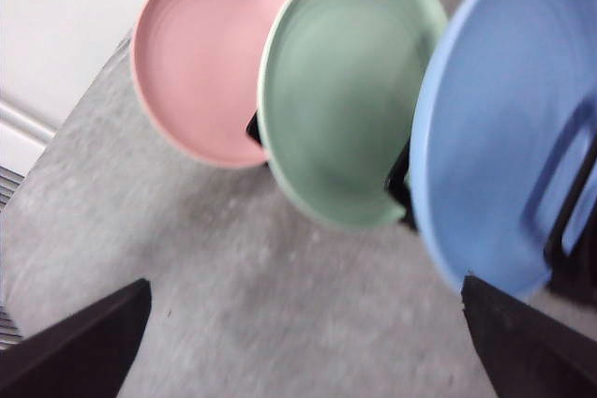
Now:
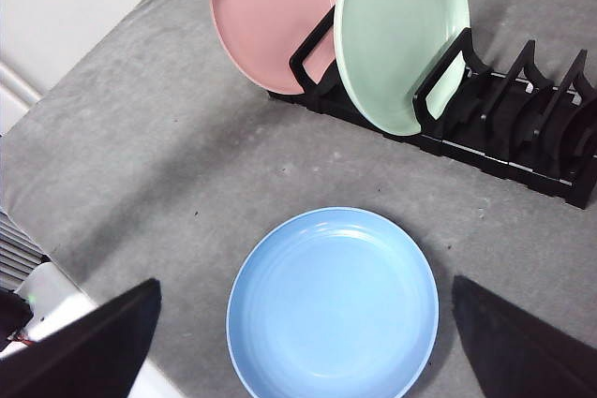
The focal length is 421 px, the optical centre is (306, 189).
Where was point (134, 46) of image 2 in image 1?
[113, 99]
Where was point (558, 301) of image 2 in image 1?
out of view
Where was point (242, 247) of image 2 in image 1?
[215, 362]
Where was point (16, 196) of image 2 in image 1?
[11, 284]
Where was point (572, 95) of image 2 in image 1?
out of view
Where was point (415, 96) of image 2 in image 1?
[389, 180]
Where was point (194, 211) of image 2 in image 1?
[167, 310]
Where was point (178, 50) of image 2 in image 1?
hidden
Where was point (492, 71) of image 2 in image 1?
hidden
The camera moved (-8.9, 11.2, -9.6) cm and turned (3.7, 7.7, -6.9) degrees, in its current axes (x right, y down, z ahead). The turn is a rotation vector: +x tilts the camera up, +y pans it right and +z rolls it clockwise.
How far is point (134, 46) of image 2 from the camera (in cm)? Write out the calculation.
In image 1: (113, 99)
Lens distortion: small
With the camera's turn undone = (113, 99) rotated by (-3.7, -7.7, 6.9) degrees = (55, 94)
Parallax in x = 55 - 134 = -79 px
Pixels from centre = 55 - 306 = -251 px
Depth = (focal length * move right - pixels from centre * move ahead) / parallax = (421 * (-8.9) - (-251) * (-9.6)) / (-79) = (-3746.9 - 2409.6) / (-79) = -6156.5 / (-79) = 77.9 cm
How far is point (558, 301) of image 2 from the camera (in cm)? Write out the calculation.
In image 1: out of view, so can't triangulate
Depth ≈ 35.1 cm
